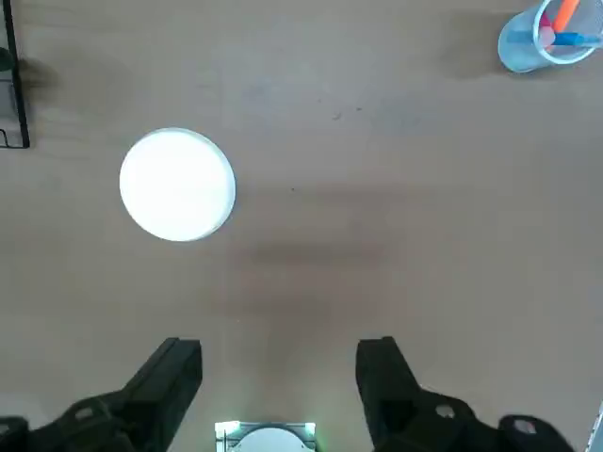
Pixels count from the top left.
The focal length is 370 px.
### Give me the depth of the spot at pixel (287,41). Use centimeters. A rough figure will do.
53

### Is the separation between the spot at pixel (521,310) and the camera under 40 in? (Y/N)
Y.

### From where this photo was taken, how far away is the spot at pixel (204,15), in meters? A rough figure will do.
0.52

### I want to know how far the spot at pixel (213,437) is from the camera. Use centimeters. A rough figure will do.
74

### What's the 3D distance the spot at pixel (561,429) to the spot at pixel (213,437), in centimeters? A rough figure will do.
72

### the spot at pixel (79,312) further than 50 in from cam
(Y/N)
N.

